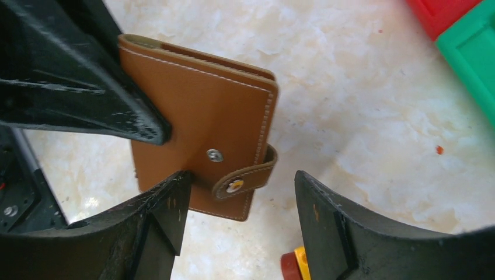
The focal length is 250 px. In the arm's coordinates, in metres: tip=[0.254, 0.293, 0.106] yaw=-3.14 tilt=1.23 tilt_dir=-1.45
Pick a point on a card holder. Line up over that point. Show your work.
Card holder: pixel (212, 93)
Going straight down, the gripper lands at: (240, 176)
Error right in the picture ≈ 0.005 m (as if seen from straight overhead; perspective puts the point's pixel left of the landing spot)
Error up in the picture ≈ 0.027 m
Picture right, in the arm's axes = (cos(yaw), sin(yaw)) = (cos(-3.14), sin(-3.14)) = (-1.000, -0.002)
Picture up, in the arm's axes = (-sin(yaw), cos(yaw)) = (0.002, -1.000)
Move = error right × picture right + error up × picture up = 0.005 × (-1.000, -0.002) + 0.027 × (0.002, -1.000) = (-0.005, -0.027) m
New position = tip + move = (0.254, 0.293) + (-0.005, -0.027) = (0.249, 0.266) m
Distance to move = √((-0.005)² + (-0.027)²) = 0.027 m
Lined up before the move (within 0.02 m)? 0.027 ≥ 0.02, so no
